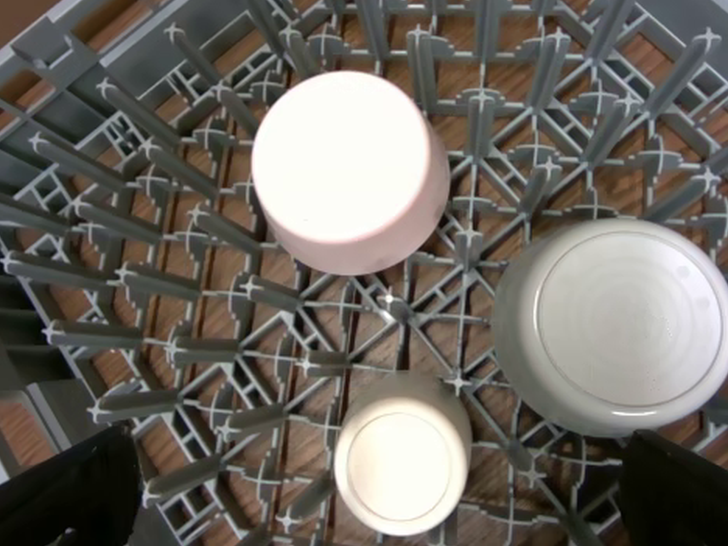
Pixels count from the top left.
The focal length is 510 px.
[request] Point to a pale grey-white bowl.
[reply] (616, 329)
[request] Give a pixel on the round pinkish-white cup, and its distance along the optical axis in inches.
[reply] (349, 170), 10.5 inches
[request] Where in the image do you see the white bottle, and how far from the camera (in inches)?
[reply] I can't answer that: there isn't a white bottle in the photo.
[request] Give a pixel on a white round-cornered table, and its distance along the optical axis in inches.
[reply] I can't spot any white round-cornered table.
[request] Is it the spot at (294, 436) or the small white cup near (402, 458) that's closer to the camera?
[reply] Should be the small white cup near (402, 458).
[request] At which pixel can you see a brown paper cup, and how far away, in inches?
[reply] I can't spot any brown paper cup.
